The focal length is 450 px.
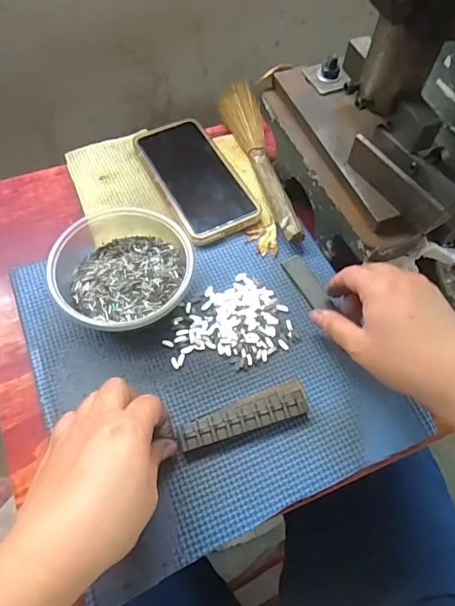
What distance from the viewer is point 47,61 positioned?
57.7 centimetres

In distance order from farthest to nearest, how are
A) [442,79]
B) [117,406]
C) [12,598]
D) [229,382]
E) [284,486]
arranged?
1. [442,79]
2. [229,382]
3. [284,486]
4. [117,406]
5. [12,598]

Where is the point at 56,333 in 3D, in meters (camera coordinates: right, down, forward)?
(-0.144, 0.026, 0.376)

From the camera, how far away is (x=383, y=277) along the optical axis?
31.1 centimetres

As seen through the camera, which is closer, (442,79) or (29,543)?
(29,543)

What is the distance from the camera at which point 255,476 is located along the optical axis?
32.6cm

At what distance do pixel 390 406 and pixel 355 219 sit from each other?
15.2 cm

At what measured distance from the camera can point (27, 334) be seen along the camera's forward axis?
375mm

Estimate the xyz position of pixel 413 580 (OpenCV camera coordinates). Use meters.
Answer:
(0.170, 0.253, 0.404)

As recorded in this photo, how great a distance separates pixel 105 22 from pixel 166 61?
87mm

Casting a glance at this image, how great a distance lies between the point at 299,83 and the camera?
1.402ft

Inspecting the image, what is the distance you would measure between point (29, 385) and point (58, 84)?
0.43 metres

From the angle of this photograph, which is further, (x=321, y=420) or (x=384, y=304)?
(x=321, y=420)

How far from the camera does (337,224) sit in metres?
0.38

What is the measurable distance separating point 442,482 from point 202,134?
17.73 inches

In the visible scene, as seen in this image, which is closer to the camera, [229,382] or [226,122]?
[229,382]

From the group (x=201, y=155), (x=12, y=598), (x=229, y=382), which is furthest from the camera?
(x=201, y=155)

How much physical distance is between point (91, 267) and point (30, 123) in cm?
36.2

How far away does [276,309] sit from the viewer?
39.0cm

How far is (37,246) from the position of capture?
0.43 meters

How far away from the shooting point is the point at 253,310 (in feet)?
1.26

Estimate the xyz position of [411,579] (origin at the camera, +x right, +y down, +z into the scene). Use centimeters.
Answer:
(16.8, 25.2, 40.5)
